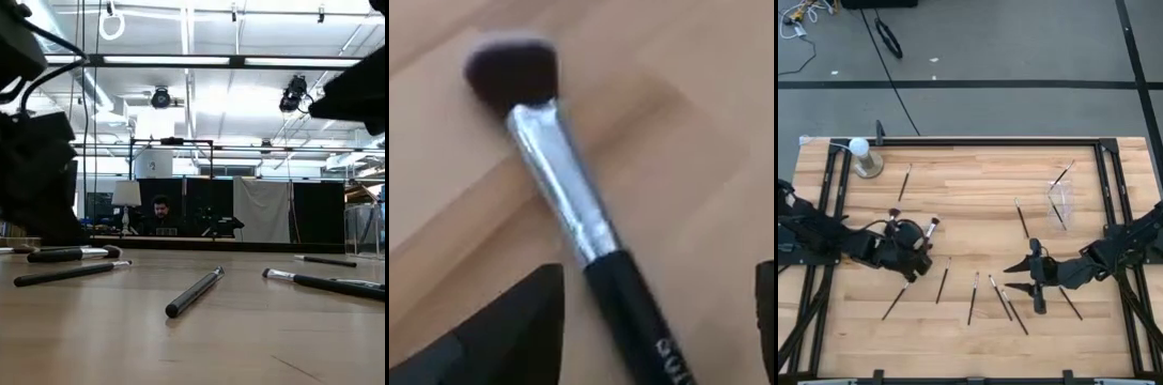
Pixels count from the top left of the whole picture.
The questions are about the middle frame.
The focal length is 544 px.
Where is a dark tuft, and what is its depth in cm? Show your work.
Location: (512, 67)
Edges: (473, 90), (555, 57)
Apparent size = √((555 − 473)² + (90 − 57)²) = 88 px
Physical size ≈ 2.4 cm
Distance from the camera = focal length × physical size ÷ apparent size = 544 × 2.4 ÷ 88 = 14.8 cm
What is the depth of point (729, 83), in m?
0.17
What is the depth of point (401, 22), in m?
0.17
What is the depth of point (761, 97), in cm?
16.5
